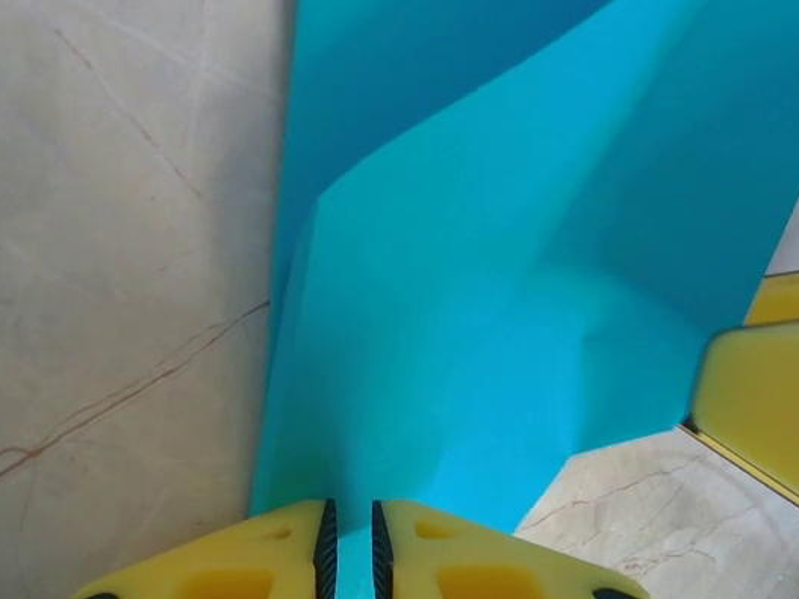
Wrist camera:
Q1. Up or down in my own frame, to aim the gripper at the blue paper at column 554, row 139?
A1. Up.

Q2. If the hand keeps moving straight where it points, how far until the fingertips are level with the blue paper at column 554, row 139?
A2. 1.3 inches.

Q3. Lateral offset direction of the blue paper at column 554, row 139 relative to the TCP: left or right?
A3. Right.

